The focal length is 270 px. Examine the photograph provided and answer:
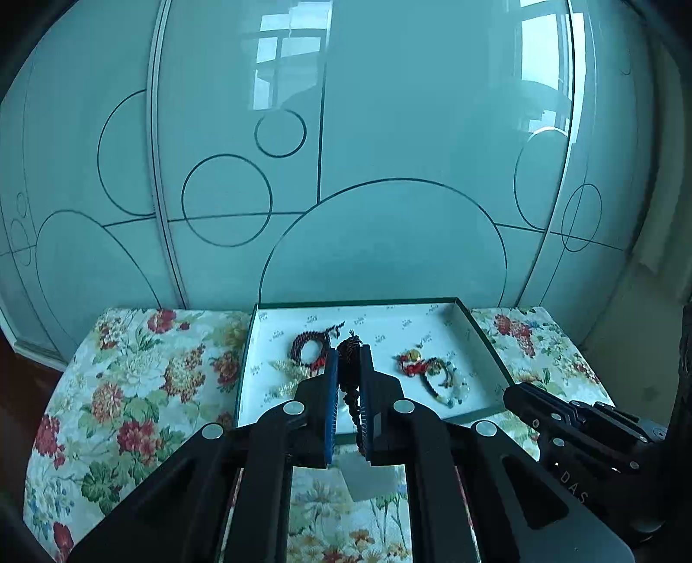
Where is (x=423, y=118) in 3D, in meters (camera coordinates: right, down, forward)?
(0.106, -0.245, 0.313)

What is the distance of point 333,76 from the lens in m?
0.269

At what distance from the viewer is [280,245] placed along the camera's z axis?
405 mm

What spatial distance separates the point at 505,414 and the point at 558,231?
468 millimetres

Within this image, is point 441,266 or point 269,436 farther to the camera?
point 441,266

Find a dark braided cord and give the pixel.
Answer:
[351,386]

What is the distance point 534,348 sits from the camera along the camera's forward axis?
0.383 metres

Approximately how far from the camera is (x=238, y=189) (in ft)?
1.133

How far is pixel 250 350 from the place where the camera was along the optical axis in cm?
32.3

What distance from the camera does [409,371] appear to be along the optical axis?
330 mm

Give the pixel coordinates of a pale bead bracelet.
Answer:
(445, 383)

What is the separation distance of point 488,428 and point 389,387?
40 mm

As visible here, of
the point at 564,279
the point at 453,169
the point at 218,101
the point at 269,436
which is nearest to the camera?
the point at 269,436

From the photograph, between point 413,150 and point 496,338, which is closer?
point 413,150

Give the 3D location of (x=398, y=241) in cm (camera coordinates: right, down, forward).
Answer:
(8.0, -7.8, 42.3)

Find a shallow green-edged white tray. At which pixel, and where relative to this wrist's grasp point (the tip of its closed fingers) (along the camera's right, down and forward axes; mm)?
[484,342], offset (200, 43, 220)

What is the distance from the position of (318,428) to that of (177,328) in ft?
1.309

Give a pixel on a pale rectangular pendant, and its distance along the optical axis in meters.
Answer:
(367, 477), 0.219 meters

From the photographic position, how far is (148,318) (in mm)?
371

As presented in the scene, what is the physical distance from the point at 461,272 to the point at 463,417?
0.961 ft

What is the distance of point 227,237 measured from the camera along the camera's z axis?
0.386 metres
